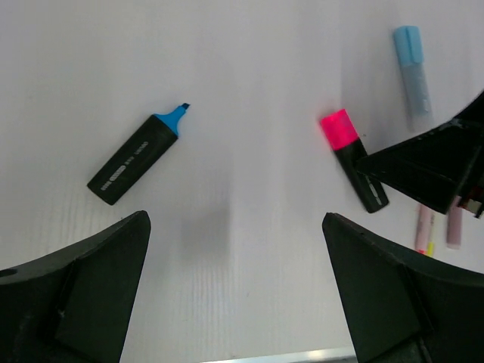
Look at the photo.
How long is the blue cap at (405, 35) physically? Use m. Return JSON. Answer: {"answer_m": 0.043}
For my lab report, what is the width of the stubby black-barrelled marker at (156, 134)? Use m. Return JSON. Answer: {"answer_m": 0.025}
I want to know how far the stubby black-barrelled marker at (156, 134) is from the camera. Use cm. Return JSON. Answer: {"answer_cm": 22.4}
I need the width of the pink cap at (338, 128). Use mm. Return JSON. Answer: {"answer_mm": 27}
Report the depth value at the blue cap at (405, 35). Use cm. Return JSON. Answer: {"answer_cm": 31.5}
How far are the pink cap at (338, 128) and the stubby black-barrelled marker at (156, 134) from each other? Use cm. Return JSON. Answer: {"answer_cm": 16.2}
